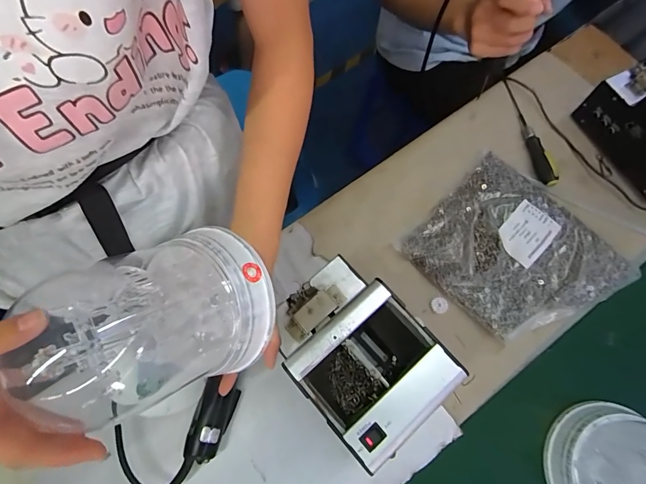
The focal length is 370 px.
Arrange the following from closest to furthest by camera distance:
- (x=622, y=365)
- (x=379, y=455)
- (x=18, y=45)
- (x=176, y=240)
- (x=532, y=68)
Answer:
(x=18, y=45) < (x=379, y=455) < (x=176, y=240) < (x=622, y=365) < (x=532, y=68)

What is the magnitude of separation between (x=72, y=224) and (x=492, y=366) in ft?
1.56

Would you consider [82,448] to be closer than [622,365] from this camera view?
Yes

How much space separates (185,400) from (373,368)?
0.24 metres

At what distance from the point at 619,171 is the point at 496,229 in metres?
0.21

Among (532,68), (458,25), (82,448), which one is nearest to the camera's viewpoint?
(82,448)

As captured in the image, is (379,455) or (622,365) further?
(622,365)

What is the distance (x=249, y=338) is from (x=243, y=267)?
65 mm

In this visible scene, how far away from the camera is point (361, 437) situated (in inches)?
12.81

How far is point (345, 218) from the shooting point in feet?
1.76

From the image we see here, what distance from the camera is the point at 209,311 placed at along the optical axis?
13.50 inches

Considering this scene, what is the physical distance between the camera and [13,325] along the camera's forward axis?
0.735 feet

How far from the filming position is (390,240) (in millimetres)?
516

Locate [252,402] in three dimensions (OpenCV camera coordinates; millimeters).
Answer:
(-89, 202, 470)

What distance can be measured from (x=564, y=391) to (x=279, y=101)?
506mm

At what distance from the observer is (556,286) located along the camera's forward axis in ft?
1.52

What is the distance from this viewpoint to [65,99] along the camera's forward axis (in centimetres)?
22.5

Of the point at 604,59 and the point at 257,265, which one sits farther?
the point at 604,59

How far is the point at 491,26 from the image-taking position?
455mm

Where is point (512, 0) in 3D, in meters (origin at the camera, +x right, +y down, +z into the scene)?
(0.211, -0.269, 0.417)

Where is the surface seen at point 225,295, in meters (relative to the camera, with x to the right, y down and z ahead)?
(-0.088, 0.048, 0.337)

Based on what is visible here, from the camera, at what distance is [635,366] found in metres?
0.47

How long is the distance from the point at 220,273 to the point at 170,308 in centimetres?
6.9
